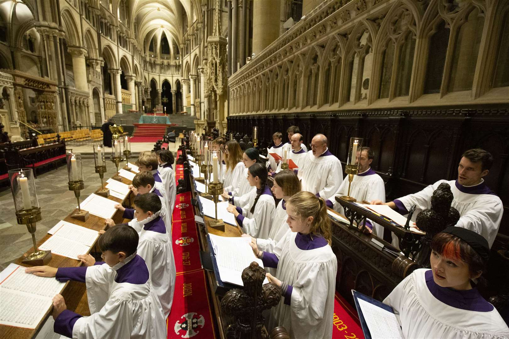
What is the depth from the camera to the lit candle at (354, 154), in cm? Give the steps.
Opposite edges: (356, 140), (352, 165)
Real span parallel to the image plane ≈ 30.1 cm
Span in pixels = sqrt((356 - 352)^2 + (165 - 140)^2) = 25 px
Focal length ≈ 240 px
Depth = focal length * real span / span in pixels = 240 * 30.1 / 25 = 289.0 cm
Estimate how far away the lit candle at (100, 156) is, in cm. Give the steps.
Opposite edges: (98, 144), (100, 166)
Real span parallel to the image plane ≈ 29.9 cm
Span in pixels = sqrt((100 - 98)^2 + (166 - 144)^2) = 22 px
Depth = focal length * real span / span in pixels = 240 * 29.9 / 22 = 326.2 cm
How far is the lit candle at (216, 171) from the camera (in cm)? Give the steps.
Opposite edges: (215, 156), (215, 183)
Real span parallel to the image plane ≈ 24.5 cm
Span in pixels = 183 - 156 = 27 px
Depth = focal length * real span / span in pixels = 240 * 24.5 / 27 = 217.8 cm
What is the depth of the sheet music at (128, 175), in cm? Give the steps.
Opposite edges: (118, 171), (133, 177)
Real span parallel to the image plane ≈ 32.1 cm
Span in pixels = sqrt((133 - 118)^2 + (177 - 171)^2) = 16 px
Depth = focal length * real span / span in pixels = 240 * 32.1 / 16 = 481.5 cm
